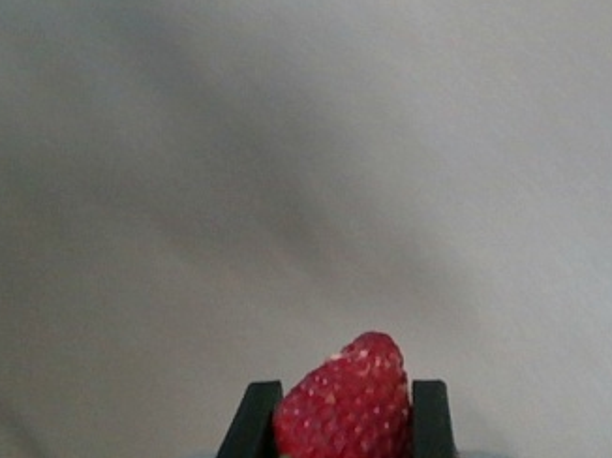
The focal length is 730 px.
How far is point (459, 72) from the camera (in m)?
0.231
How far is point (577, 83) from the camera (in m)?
0.228
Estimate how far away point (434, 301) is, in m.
0.230
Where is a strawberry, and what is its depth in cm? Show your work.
Position in the image: (342, 425)
Edge pixels: (275, 438), (410, 434)
Size in the image = √((410 - 275)² + (438 - 434)²) = 135 px
Actual size ≈ 2.6 cm
Distance from the camera = focal length × actual size / size in the image = 730 × 2.6 / 135 = 14.1 cm
